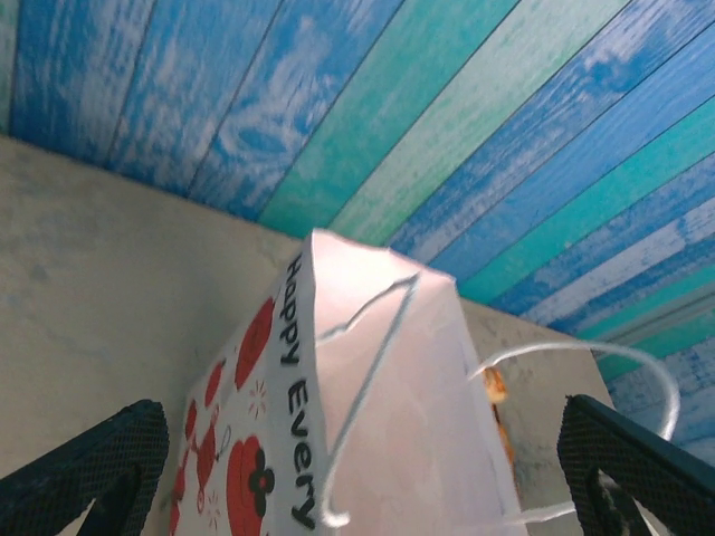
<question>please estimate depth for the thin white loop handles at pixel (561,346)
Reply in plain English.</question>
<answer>That's 88.0 centimetres.</answer>
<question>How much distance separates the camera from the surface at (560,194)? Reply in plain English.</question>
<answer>It's 62.7 centimetres away.</answer>
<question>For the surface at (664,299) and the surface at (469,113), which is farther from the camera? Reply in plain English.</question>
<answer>Probably the surface at (664,299).</answer>
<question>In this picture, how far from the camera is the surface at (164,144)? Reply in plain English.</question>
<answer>About 49.8 centimetres from the camera.</answer>
